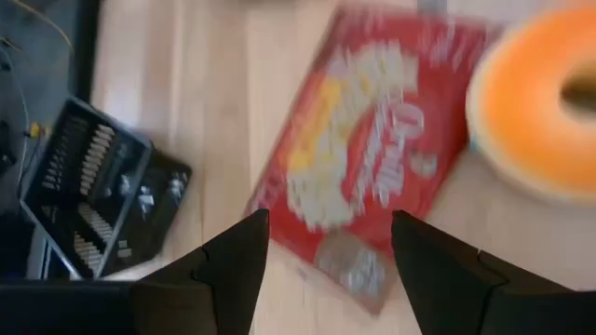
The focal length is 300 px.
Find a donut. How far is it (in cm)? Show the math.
Location: (531, 115)
Opposite edges: (531, 20), (531, 190)
Span in the image = 190 - 20 = 170 px
Actual span ~ 7.4 cm
Depth = focal length * actual span / span in the image = 300 * 7.4 / 170 = 13.1 cm
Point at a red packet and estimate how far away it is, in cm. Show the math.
Location: (373, 140)
Opposite edges: (293, 106), (446, 176)
Span in the image = sqrt((446 - 293)**2 + (176 - 106)**2) = 168 px
Actual span ~ 10.8 cm
Depth = focal length * actual span / span in the image = 300 * 10.8 / 168 = 19.3 cm
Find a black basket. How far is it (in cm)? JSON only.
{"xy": [106, 190], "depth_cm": 31.8}
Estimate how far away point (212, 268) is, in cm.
6.3
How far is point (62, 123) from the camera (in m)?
0.287
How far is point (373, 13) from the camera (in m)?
0.203
